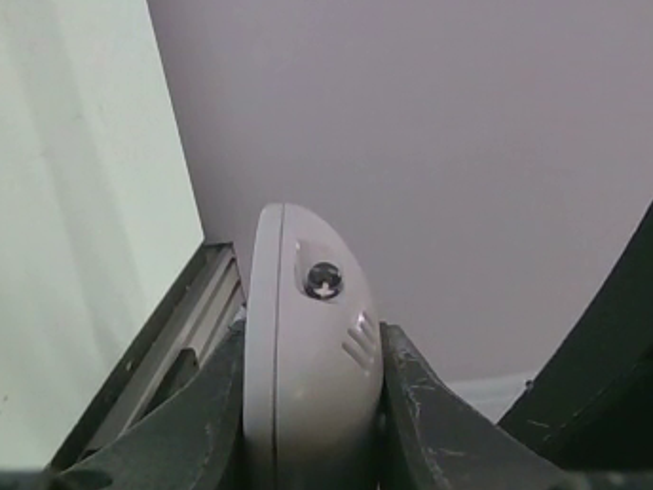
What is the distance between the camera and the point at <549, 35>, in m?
Roughly 0.736 m from the viewpoint.
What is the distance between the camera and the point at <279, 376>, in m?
Roughly 0.095 m from the viewpoint.
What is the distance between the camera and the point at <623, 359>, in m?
Roughly 0.150 m from the viewpoint.
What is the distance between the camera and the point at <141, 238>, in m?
Roughly 0.624 m from the viewpoint.
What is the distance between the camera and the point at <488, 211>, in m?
Roughly 0.815 m from the viewpoint.
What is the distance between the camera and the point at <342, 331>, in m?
Roughly 0.103 m from the viewpoint.
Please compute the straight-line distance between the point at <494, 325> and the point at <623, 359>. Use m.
roughly 0.733 m
